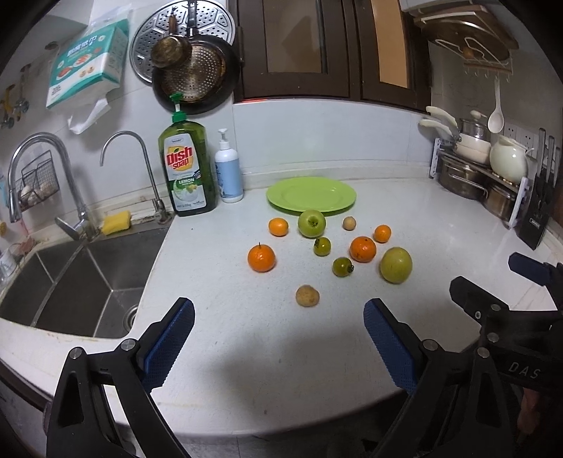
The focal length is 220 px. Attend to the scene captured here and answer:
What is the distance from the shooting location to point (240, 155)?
565 millimetres

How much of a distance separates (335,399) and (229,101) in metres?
0.631

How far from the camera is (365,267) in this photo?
31.6 centimetres

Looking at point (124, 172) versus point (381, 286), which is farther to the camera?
point (124, 172)

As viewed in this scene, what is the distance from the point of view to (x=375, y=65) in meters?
0.502

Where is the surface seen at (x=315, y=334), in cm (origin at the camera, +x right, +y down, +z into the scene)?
(4.2, 10.9, 22.9)

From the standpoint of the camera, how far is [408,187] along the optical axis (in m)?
0.599

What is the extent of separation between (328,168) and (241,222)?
33.4cm

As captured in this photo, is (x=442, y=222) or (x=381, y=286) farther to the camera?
(x=442, y=222)

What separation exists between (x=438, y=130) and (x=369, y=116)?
1.159 feet

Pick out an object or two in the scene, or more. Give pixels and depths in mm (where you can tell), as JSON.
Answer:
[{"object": "sink", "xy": [80, 274]}, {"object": "white pump bottle", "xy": [229, 172], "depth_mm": 494}, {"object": "green apple", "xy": [312, 222], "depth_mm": 370}, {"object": "dish soap bottle", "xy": [186, 168], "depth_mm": 432}, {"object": "yellow-green apple", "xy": [396, 264], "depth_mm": 264}, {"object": "empty green plate", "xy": [311, 194], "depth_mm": 546}]

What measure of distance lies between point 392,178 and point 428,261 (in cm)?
46.2

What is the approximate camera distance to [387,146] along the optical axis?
0.618 metres

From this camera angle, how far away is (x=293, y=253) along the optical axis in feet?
1.174

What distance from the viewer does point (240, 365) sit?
7.87 inches

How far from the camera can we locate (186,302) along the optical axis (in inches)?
3.94

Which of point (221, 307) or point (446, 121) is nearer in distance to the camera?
point (221, 307)

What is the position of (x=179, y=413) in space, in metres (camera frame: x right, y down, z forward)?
(-0.099, 0.173, 0.147)
